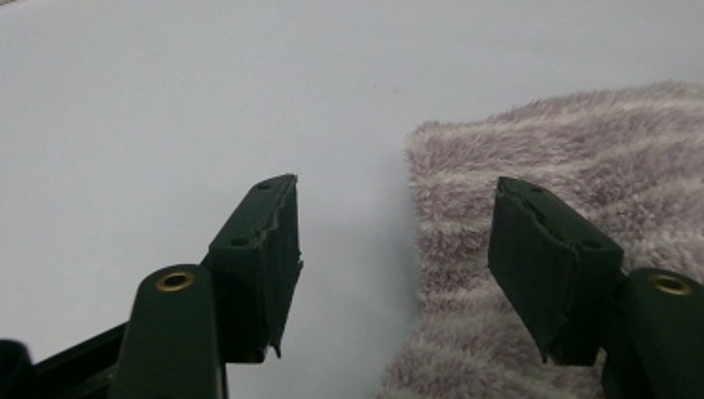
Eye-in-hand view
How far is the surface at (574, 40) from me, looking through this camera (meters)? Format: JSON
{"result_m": 0.207}

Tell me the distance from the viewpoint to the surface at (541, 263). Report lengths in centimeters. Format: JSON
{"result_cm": 7.9}

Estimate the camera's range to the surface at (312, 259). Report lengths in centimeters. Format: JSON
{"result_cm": 15.1}

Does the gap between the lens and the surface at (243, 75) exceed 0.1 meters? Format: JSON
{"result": true}

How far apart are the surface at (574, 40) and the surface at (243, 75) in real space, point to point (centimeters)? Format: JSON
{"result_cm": 17.3}

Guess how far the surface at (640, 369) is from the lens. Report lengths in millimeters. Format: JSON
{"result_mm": 60}

